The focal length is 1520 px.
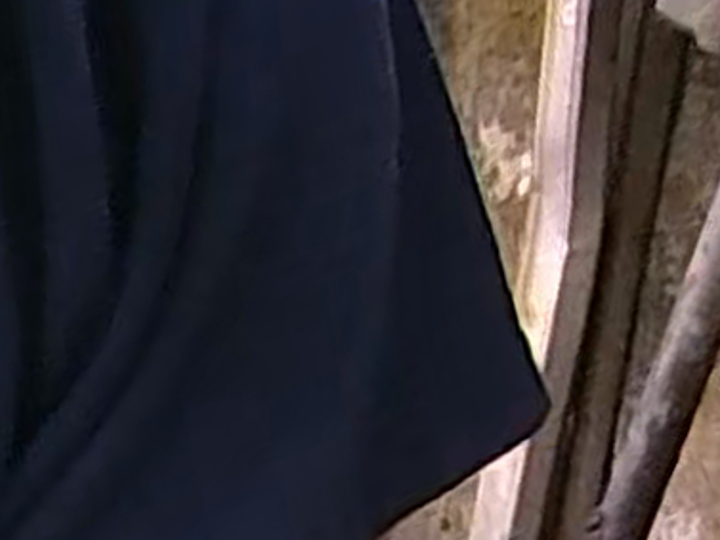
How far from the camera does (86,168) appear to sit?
0.212 meters

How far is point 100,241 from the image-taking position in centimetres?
21.5

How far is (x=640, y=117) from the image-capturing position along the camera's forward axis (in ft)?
4.231

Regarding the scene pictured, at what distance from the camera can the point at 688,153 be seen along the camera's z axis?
123.8 cm

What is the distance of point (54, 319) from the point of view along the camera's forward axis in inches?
8.50

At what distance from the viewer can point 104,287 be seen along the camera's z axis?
0.714 feet

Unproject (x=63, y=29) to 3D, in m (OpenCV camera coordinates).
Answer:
(-0.040, -0.033, 0.209)

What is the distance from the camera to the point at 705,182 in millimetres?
1207

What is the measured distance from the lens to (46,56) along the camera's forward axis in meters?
0.209

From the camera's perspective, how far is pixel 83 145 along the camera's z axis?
211 millimetres
